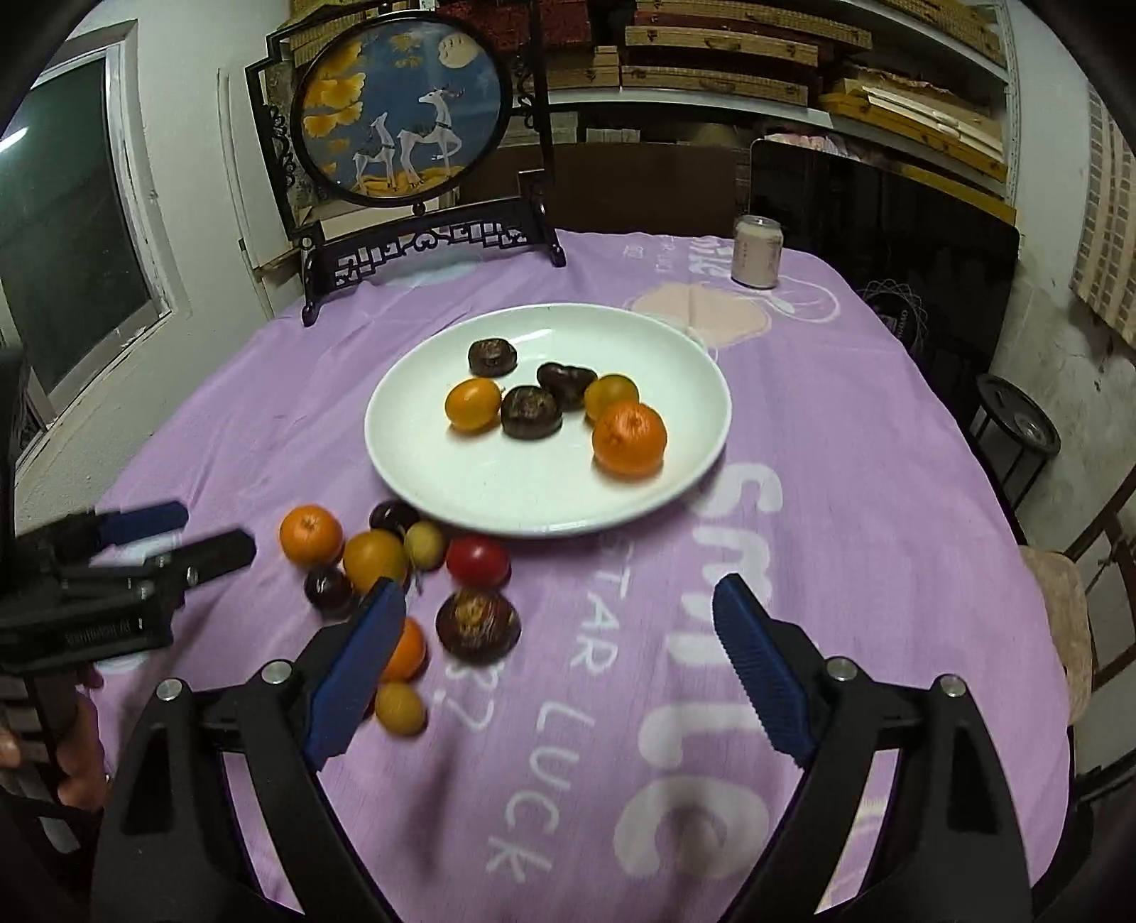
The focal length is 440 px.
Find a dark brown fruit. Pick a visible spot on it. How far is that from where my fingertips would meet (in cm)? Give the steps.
Where the fingertips would meet: at (566, 584), depth ≈ 12.9 cm
Dark brown fruit: at (490, 357), depth ≈ 34.3 cm
Ahead = object depth − fingertip depth = 34.3 − 12.9 = 21.4 cm
Right of the fingertips ≈ -5.9 cm
Down from the fingertips ≈ -12.2 cm
Distance = √(ahead² + right² + down²) = √(21.4² + (-5.9)² + (-12.2)²) = 25.3 cm
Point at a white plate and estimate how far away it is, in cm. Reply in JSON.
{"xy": [490, 482], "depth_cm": 27.3}
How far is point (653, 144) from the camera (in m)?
0.944
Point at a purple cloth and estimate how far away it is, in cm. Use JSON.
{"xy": [597, 777], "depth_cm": 15.2}
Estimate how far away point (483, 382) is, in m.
0.294
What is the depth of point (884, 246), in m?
0.871
